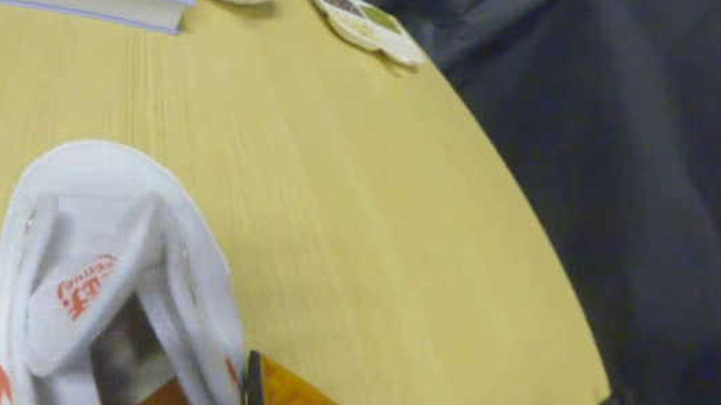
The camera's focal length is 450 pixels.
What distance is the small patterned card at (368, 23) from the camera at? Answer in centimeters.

56.9 centimeters

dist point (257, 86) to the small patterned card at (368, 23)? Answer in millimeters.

302 millimeters

